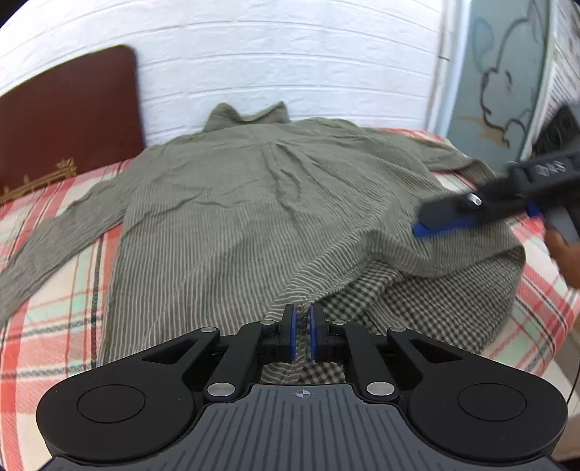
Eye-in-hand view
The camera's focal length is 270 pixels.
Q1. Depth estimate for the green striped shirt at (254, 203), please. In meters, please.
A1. The camera sees the green striped shirt at (254, 203) at a depth of 0.320 m.

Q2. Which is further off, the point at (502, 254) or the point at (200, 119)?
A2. Comparing the point at (502, 254) with the point at (200, 119), the object at greater depth is the point at (200, 119).

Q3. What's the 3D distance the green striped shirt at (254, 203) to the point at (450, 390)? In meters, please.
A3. Straight-line distance, the green striped shirt at (254, 203) to the point at (450, 390): 0.295 m.

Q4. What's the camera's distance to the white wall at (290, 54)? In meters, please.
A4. The camera sees the white wall at (290, 54) at a depth of 0.475 m.

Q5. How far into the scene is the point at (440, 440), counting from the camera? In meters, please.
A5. The point at (440, 440) is at a depth of 0.039 m.

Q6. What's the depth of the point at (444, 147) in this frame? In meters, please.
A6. The camera sees the point at (444, 147) at a depth of 0.506 m.

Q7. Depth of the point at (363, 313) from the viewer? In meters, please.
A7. The depth of the point at (363, 313) is 0.198 m.

